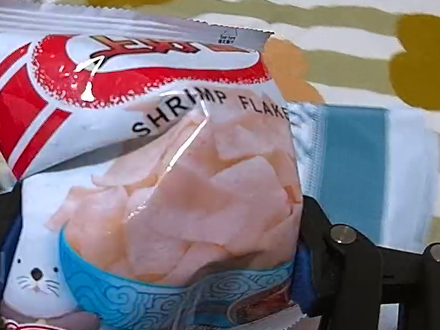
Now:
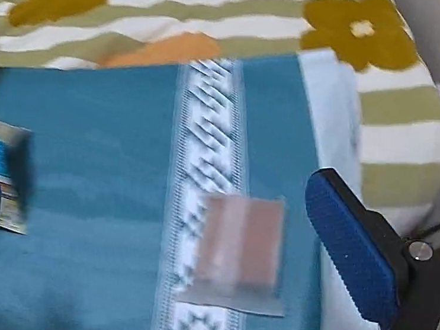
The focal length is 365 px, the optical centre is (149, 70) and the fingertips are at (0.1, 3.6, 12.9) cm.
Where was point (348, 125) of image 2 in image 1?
[424, 204]
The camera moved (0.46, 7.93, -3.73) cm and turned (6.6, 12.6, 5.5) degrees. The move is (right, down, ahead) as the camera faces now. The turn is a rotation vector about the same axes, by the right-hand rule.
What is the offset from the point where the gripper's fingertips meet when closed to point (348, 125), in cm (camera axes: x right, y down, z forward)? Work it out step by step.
Match in image 1: (424, 204)
Lens distortion: too large to triangulate
Depth ≈ 29.8 cm
Right of the camera ≈ 18.3 cm
Down from the camera ≈ 5.0 cm
From the fingertips = (right, down, depth) - fingertips = (18.3, 5.0, 29.8) - (0.1, 3.6, 12.9) = (18.2, 1.4, 16.9) cm
Would closing now pinch that exact spot? no
